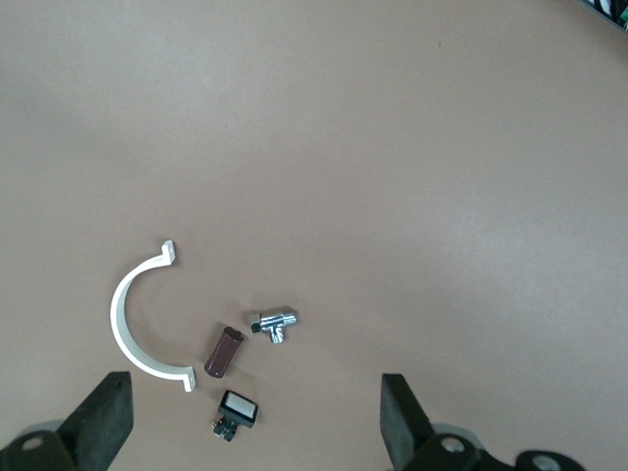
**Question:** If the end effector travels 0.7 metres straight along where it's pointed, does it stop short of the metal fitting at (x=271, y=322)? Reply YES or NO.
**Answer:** NO.

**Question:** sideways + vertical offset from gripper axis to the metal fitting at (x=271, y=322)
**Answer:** Left: 0.005 metres, then down: 0.079 metres.

